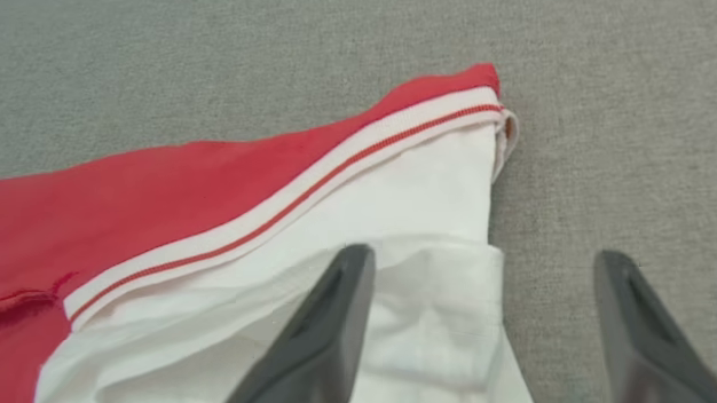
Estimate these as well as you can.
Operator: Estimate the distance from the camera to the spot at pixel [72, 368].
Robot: 19.9 cm
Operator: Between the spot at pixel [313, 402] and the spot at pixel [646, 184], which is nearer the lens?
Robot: The spot at pixel [313, 402]
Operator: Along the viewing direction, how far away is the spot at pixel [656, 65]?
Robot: 20.1 cm
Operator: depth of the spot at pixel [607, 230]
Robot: 17.3 cm
